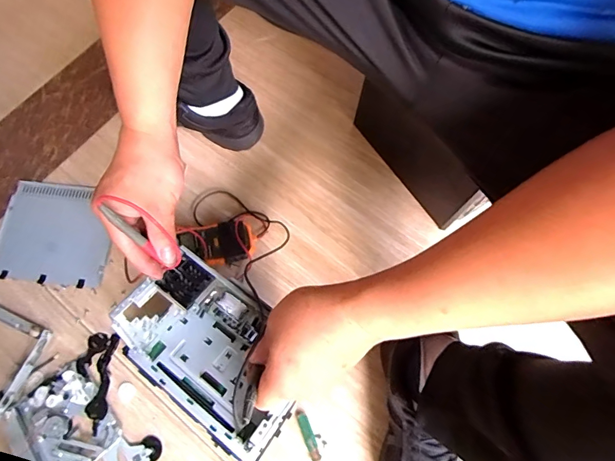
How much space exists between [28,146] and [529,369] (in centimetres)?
76.7

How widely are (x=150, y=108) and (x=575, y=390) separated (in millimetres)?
382

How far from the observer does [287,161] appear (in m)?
0.667

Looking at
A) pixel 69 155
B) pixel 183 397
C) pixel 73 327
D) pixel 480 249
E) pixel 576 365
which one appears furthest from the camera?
pixel 69 155

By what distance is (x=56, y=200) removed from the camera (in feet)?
2.004

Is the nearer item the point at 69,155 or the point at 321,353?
the point at 321,353

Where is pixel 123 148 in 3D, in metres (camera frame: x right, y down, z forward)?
(-0.155, -0.069, 0.330)

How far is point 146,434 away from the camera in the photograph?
0.516 metres

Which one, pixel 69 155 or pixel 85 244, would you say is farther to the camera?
pixel 69 155

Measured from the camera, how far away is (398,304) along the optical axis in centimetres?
25.4

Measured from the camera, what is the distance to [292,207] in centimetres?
63.2

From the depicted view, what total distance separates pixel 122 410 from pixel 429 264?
0.468m

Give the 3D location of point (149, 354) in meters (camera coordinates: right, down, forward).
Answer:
(-0.200, 0.157, 0.501)

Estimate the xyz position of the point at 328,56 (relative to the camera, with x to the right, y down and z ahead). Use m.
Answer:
(0.036, -0.312, 0.730)

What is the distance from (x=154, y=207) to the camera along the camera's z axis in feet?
1.108

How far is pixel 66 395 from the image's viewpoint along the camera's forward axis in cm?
51.6

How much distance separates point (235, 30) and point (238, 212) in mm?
353

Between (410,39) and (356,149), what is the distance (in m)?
0.370

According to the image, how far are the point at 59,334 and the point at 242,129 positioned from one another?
15.69 inches

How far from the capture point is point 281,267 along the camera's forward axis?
60.3cm

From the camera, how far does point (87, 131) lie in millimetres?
669

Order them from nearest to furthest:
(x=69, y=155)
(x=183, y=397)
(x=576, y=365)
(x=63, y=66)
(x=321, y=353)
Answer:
1. (x=321, y=353)
2. (x=576, y=365)
3. (x=183, y=397)
4. (x=69, y=155)
5. (x=63, y=66)

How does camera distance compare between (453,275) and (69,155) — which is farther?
(69,155)
